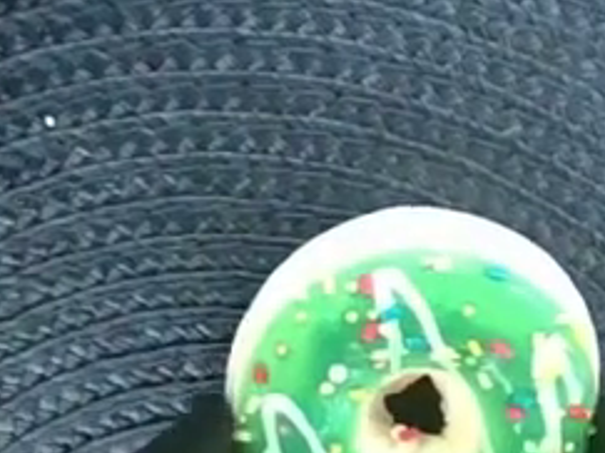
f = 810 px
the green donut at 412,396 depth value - 98 mm
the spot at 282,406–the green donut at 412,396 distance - 16 mm
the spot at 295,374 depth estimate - 95 mm
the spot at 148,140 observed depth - 112 mm
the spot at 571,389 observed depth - 93 mm
